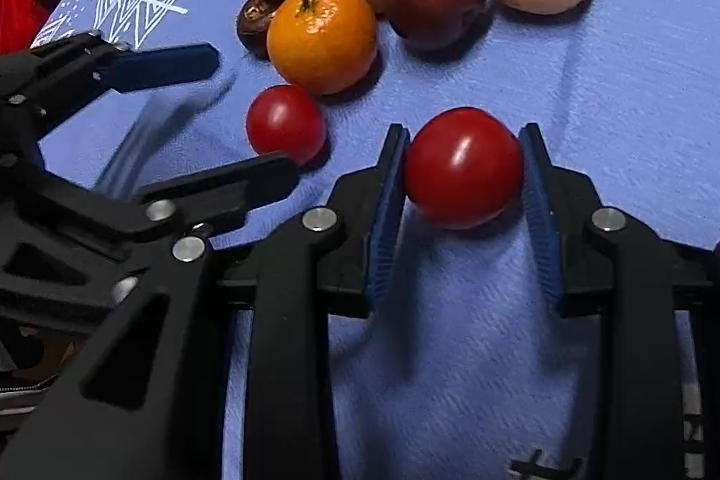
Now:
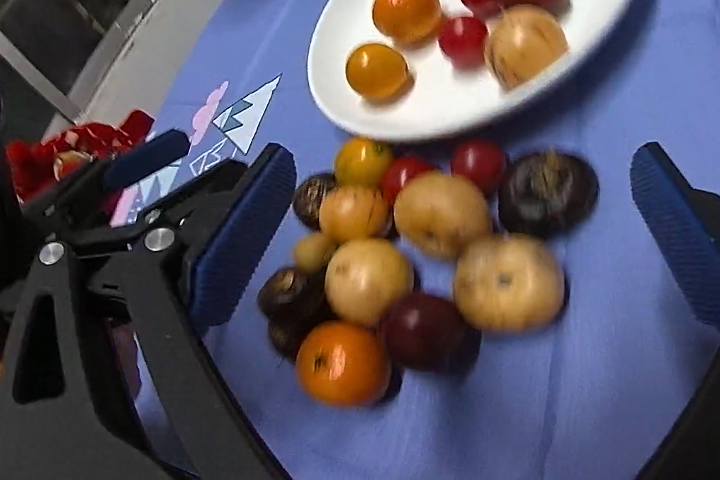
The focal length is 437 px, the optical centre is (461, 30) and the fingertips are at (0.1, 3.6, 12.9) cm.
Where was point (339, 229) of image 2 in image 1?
out of view
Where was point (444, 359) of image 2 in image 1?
[455, 24]
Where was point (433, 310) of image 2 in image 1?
out of view
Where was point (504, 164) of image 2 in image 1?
out of view
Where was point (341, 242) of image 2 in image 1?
out of view
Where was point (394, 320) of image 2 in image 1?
out of view
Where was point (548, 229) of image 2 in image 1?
out of view
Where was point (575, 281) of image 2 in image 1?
out of view
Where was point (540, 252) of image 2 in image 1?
out of view
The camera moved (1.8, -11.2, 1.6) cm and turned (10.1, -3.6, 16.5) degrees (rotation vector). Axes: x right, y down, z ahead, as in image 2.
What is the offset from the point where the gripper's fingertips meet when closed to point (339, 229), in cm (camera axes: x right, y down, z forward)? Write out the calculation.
Same point in image 1: out of view, so can't triangulate
Depth ≈ 20.5 cm
Right of the camera ≈ -6.4 cm
Down from the camera ≈ 10.4 cm
From the fingertips = (right, down, depth) − fingertips = (-6.4, 10.4, 20.5) − (0.1, 3.6, 12.9) = (-6.5, 6.8, 7.6) cm
Between the fingers? no
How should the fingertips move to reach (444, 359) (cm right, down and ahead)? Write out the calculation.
Same point in image 1: (455, 24)
Lens distortion: too large to triangulate
Depth ≈ 14.0 cm
Right of the camera ≈ -0.7 cm
Down from the camera ≈ 13.4 cm
From the fingertips = (right, down, depth) − fingertips = (-0.7, 13.4, 14.0) − (0.1, 3.6, 12.9) = (-0.8, 9.8, 1.1) cm
Between the fingers? no
